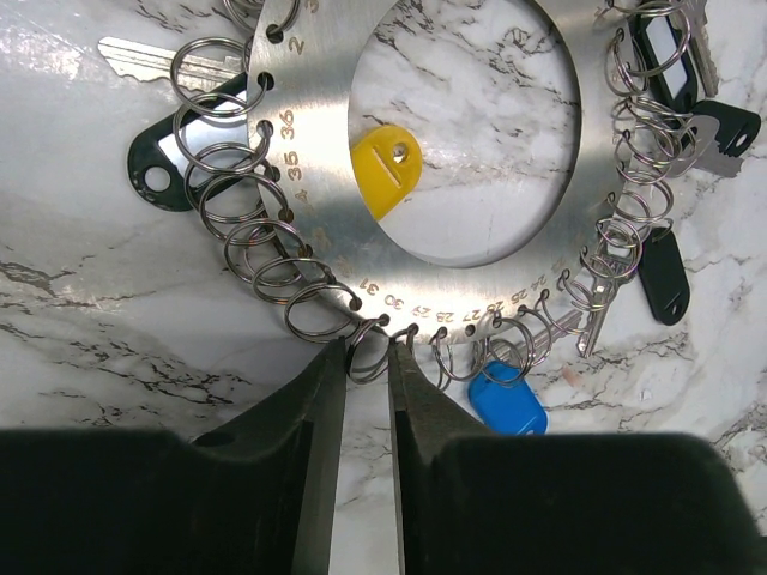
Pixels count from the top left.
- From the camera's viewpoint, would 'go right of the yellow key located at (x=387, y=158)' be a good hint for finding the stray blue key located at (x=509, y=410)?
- Yes.
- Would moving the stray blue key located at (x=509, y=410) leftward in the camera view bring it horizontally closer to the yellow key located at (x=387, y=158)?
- Yes.
